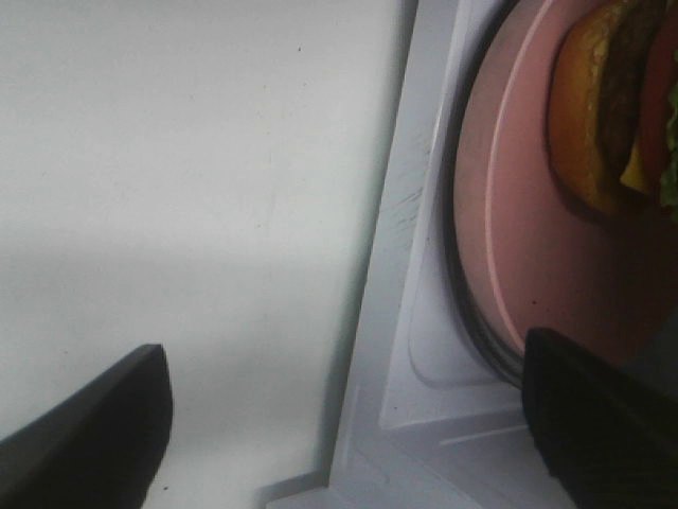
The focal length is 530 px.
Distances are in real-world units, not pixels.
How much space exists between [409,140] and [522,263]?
0.089 metres

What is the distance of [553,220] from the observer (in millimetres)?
279

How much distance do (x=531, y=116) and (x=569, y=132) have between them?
0.020m

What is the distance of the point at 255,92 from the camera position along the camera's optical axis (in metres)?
0.238

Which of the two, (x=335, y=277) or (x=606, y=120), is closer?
(x=606, y=120)

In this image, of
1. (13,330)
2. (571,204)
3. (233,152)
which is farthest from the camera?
(571,204)

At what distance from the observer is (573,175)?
0.254 meters

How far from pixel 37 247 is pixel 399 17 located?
195 millimetres

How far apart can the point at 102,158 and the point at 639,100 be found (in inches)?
8.75

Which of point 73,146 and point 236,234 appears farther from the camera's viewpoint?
point 236,234

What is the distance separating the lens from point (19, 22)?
0.615ft

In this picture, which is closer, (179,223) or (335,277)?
(179,223)

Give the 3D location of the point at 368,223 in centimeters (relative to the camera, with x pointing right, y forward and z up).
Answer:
(1.5, 28.1, 0.6)

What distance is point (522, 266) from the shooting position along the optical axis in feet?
0.894

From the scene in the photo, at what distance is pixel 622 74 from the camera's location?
0.230m

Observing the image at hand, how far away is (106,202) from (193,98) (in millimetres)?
56

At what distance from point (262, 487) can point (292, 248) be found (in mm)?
127

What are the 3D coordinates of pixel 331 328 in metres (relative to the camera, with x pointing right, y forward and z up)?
(-0.004, 0.282, -0.050)

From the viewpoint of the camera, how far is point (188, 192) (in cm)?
23.0

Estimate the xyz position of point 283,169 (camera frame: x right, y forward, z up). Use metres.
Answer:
(-0.027, 0.251, 0.031)

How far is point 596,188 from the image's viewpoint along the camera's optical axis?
25.0 centimetres

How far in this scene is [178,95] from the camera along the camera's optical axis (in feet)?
0.724

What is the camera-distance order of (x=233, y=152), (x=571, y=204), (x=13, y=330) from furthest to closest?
1. (x=571, y=204)
2. (x=233, y=152)
3. (x=13, y=330)
